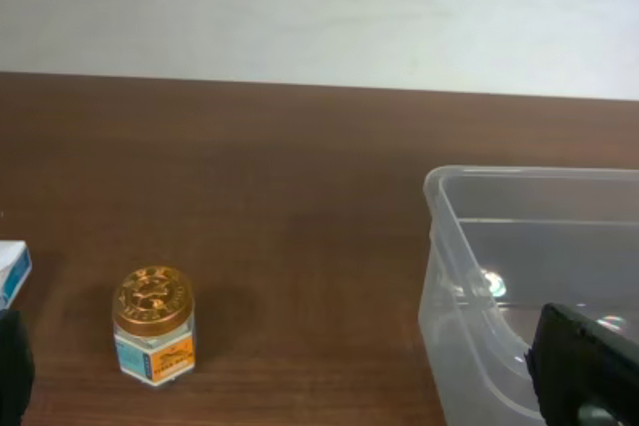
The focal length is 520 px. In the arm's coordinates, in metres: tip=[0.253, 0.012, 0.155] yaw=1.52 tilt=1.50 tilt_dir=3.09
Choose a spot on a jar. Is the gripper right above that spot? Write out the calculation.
Jar: pixel (154, 341)
Going straight down, the gripper lands: below the picture
Gap right in the picture ≈ -0.059 m
Gap up in the picture ≈ 0.107 m
Picture right, in the arm's axes = (cos(yaw), sin(yaw)) = (cos(1.52), sin(1.52)) = (0.051, 0.999)
Picture up, in the arm's axes = (-sin(yaw), cos(yaw)) = (-0.999, 0.051)
Move = gap right × picture right + gap up × picture up = -0.059 × (0.051, 0.999) + 0.107 × (-0.999, 0.051) = (-0.110, -0.053) m
Target = tip + move = (0.253, 0.012) + (-0.110, -0.053) = (0.143, -0.041) m
Length of the move = √((-0.110)² + (-0.053)²) = 0.122 m
Lined up (within 0.02 m)? 0.122 ≥ 0.02, so no
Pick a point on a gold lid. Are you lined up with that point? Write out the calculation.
Gold lid: pixel (154, 292)
Going straight down, the gripper lands: below the picture
Gap right in the picture ≈ -0.061 m
Gap up in the picture ≈ 0.126 m
Picture right, in the arm's axes = (cos(yaw), sin(yaw)) = (cos(1.52), sin(1.52)) = (0.051, 0.999)
Picture up, in the arm's axes = (-sin(yaw), cos(yaw)) = (-0.999, 0.051)
Move = gap right × picture right + gap up × picture up = -0.061 × (0.051, 0.999) + 0.126 × (-0.999, 0.051) = (-0.129, -0.055) m
Target = tip + move = (0.253, 0.012) + (-0.129, -0.055) = (0.124, -0.043) m
Length of the move = √((-0.129)² + (-0.055)²) = 0.140 m
Lined up (within 0.02 m)? 0.140 ≥ 0.02, so no
